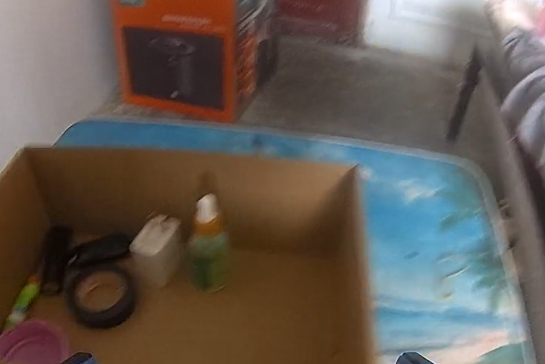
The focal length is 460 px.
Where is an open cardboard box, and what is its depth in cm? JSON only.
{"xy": [363, 320], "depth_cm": 27.3}
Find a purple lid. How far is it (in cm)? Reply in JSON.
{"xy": [29, 343], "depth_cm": 35.4}
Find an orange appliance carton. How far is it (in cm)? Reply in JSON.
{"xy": [190, 30], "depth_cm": 122.4}
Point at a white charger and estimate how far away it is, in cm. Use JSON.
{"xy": [157, 252], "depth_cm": 38.1}
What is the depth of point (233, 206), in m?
0.409
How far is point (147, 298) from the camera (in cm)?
40.4
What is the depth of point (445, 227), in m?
0.476
